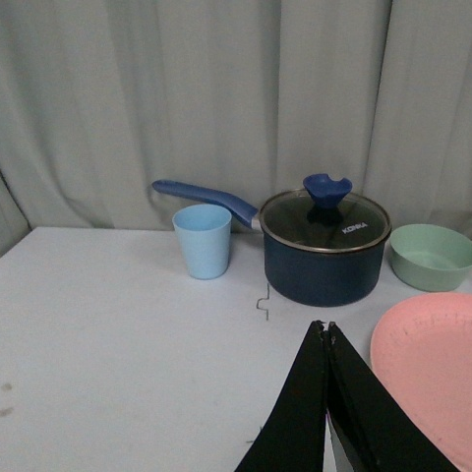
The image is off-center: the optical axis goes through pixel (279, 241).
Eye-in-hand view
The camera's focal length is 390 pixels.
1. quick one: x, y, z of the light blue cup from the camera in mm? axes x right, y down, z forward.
(-93, 12, 513)
